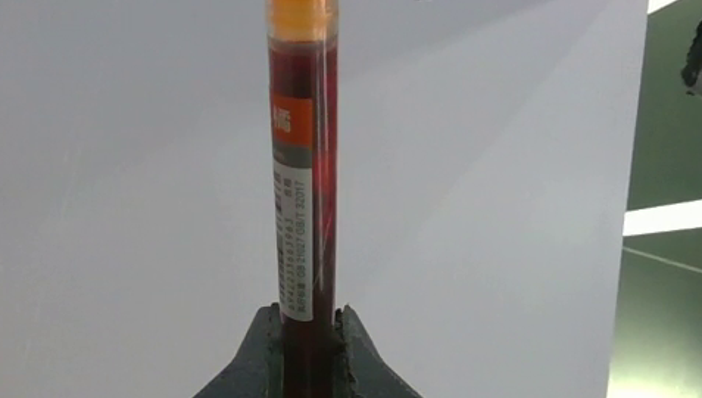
Going straight from the spot at <533, 105> to the orange pen located at <303, 156> covers 80 centimetres.
Of the orange pen located at <303, 156> and the spot at <533, 105>, the one with the larger depth is the spot at <533, 105>.
The estimated depth of the spot at <214, 283> from the camera is 64 centimetres.
From the viewpoint of this photo, the spot at <0, 351> is 55 centimetres away.
Comparing the spot at <139, 84> and the spot at <661, 292>, the smaller distance from the camera belongs to the spot at <139, 84>.
The spot at <473, 255> has a depth from the camera of 77 centimetres.
